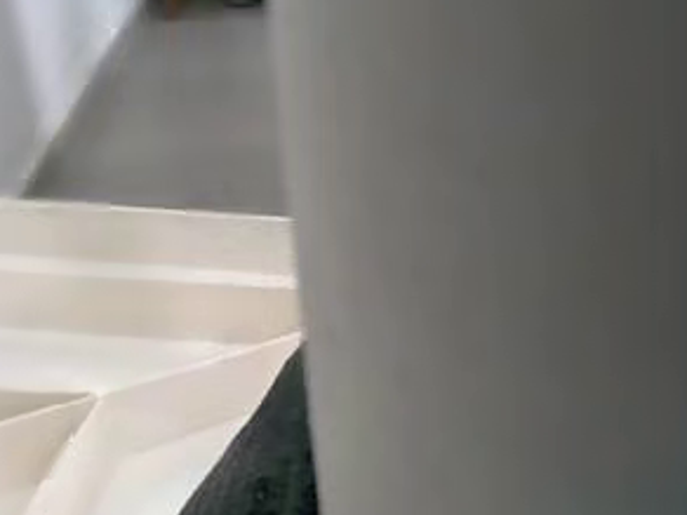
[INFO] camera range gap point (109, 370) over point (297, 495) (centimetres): 34
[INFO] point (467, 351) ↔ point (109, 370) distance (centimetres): 37
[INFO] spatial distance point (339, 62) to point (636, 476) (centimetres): 3
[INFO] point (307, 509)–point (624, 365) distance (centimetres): 3
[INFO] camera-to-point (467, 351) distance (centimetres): 6
